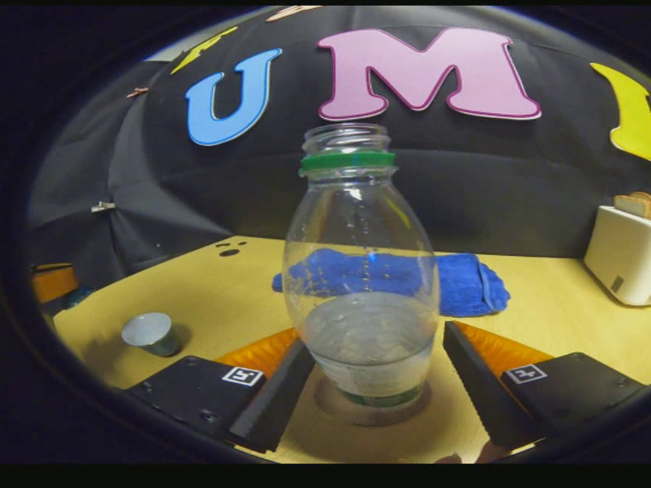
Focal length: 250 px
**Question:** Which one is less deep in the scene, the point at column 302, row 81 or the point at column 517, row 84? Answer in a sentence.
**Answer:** Looking at the point at column 302, row 81 and the point at column 517, row 84, what sits nearer the lens is the point at column 517, row 84.

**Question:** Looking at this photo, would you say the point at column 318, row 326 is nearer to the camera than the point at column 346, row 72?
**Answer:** Yes.

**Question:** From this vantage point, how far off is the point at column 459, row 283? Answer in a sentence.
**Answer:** The distance from the camera to the point at column 459, row 283 is 12.0 inches.

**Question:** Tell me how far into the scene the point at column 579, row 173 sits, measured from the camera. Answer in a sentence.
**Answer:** In this image, the depth of the point at column 579, row 173 is roughly 8.5 inches.

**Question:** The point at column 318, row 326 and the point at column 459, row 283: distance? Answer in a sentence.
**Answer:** Measured in 3D, the distance from the point at column 318, row 326 to the point at column 459, row 283 is 11.3 inches.

